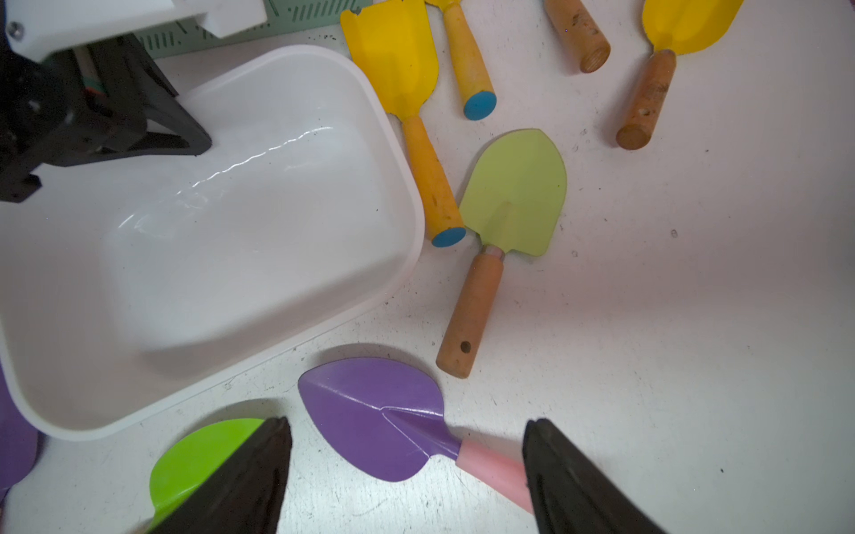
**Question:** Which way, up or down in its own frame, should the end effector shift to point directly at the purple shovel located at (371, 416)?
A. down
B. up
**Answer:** A

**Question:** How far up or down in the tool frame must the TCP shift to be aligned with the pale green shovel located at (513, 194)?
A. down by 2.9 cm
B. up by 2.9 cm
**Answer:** B

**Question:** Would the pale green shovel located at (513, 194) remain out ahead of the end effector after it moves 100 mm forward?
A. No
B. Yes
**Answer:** B

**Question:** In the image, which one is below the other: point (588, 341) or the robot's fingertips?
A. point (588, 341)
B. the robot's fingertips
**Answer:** B

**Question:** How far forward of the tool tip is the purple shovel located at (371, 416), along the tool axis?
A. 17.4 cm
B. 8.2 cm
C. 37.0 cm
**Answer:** B

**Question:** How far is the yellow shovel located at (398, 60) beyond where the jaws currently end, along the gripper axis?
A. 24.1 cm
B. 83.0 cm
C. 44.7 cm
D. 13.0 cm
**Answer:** A

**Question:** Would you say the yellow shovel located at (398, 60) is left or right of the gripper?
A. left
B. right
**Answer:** A

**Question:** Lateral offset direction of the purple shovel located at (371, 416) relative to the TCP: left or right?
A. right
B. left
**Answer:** B

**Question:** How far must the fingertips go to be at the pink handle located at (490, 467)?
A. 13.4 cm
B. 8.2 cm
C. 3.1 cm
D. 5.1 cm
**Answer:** A

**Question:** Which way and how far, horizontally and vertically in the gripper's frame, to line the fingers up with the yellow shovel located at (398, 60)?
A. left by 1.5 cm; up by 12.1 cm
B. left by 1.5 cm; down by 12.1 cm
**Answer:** A

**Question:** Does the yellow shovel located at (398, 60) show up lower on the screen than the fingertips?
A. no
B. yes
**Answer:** A

